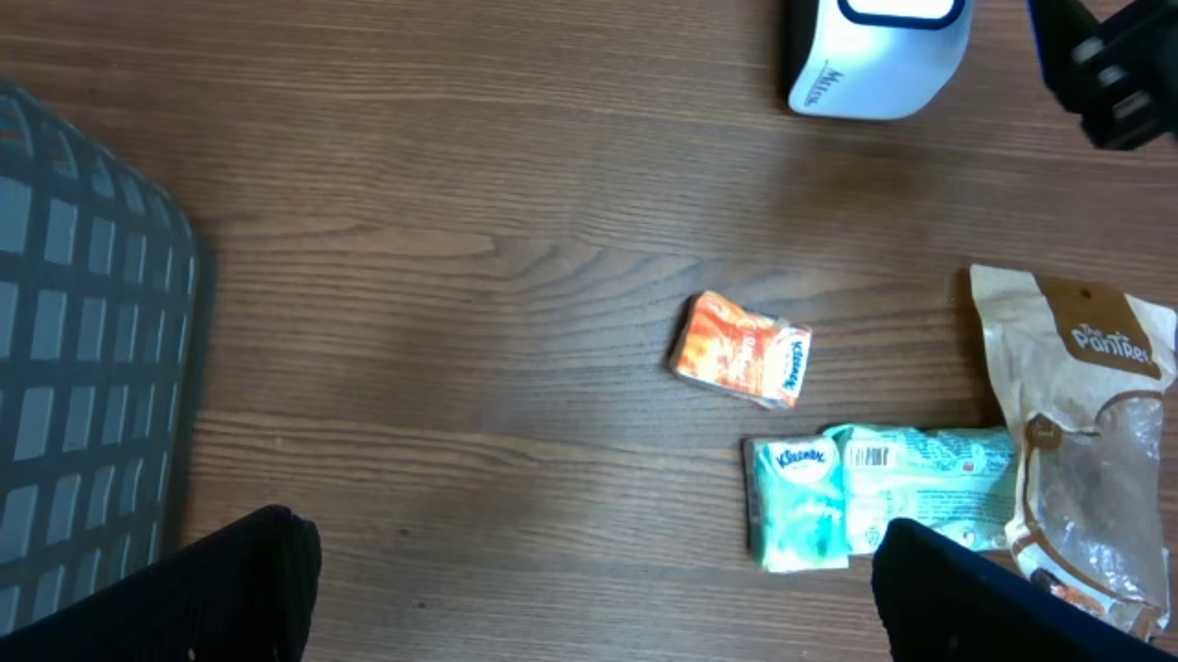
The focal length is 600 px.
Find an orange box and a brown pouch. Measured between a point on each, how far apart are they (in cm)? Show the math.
Orange box: at (742, 352), depth ~ 34.9 cm
Brown pouch: at (1077, 339), depth ~ 35.6 cm
Offset in the image plane ~ 20.4 cm
Depth offset = 35.6 - 34.9 = 0.7 cm
Total distance = sqrt(offset in the image plane**2 + depth offset**2) = sqrt(20.4**2 + 0.7**2) = 20.4 cm
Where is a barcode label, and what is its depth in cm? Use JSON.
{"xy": [869, 456], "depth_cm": 35.5}
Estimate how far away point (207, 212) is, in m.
0.367
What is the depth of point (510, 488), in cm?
36.4
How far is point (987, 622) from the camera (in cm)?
7.0
